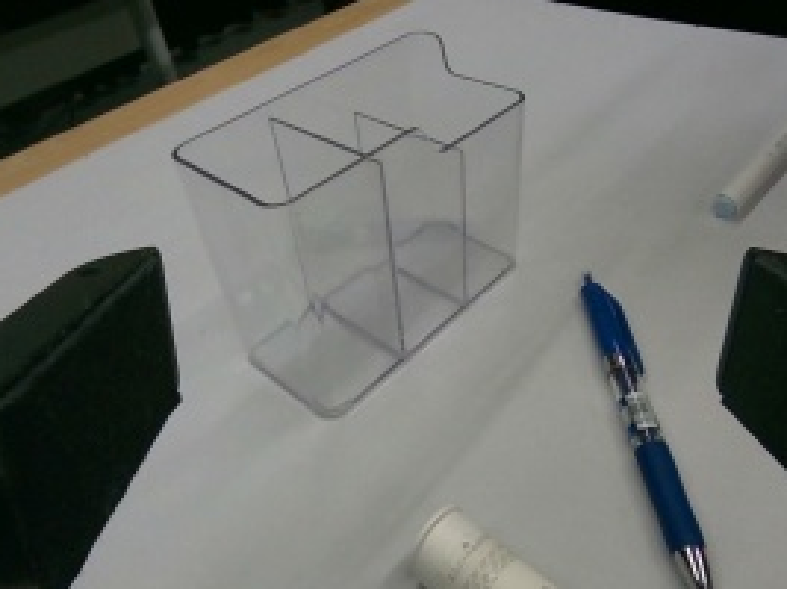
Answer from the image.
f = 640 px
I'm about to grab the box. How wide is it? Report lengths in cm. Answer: 13.3
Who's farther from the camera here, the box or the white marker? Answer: white marker
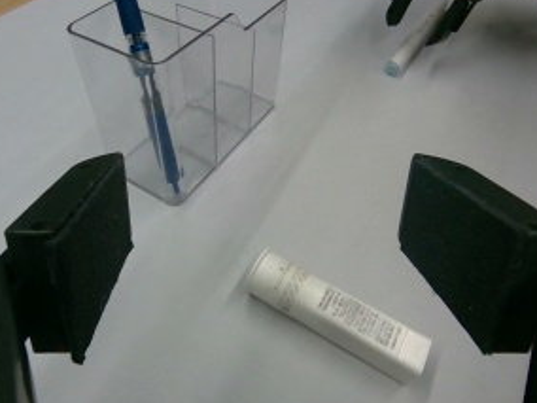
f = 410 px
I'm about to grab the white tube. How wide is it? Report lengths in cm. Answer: 2.3
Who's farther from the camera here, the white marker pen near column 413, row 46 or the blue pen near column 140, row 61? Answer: white marker pen
